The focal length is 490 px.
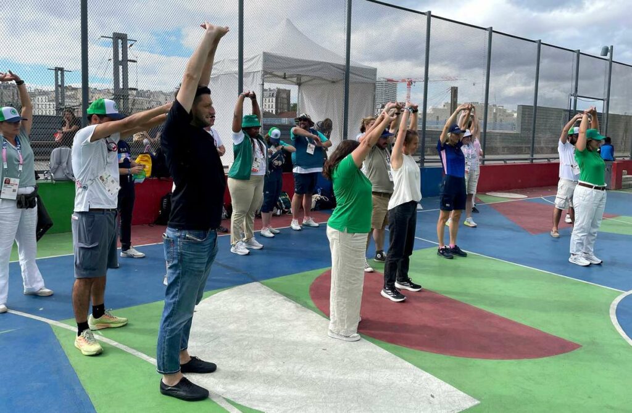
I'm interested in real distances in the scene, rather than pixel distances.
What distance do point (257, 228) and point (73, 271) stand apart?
342cm

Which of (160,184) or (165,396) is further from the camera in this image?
(160,184)

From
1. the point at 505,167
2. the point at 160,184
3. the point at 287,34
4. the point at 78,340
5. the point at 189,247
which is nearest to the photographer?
the point at 189,247

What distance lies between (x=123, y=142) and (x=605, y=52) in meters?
18.5

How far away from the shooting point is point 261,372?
3.62m

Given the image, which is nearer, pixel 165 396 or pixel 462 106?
pixel 165 396

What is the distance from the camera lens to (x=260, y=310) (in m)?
4.89

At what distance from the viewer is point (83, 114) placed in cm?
796

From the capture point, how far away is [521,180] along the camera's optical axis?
1550 centimetres

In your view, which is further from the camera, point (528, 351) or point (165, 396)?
point (528, 351)

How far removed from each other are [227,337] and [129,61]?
19.1 ft

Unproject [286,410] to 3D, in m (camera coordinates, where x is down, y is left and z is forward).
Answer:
(1.30, 0.19, 3.15)

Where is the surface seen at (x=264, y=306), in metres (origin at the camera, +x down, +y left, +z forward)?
(1.01, 0.52, 5.01)

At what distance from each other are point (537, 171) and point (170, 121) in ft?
50.6

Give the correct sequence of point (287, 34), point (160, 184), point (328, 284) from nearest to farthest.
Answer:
point (328, 284), point (160, 184), point (287, 34)

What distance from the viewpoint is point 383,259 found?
22.6ft

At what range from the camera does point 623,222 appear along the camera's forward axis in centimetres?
1045

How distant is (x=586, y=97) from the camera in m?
17.4

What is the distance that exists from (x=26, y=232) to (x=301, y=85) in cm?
832

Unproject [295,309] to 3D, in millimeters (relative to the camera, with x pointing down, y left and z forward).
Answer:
(1031, 201, 4953)

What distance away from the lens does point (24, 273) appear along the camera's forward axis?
512cm

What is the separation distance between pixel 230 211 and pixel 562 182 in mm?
6055

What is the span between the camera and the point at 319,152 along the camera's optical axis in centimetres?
872
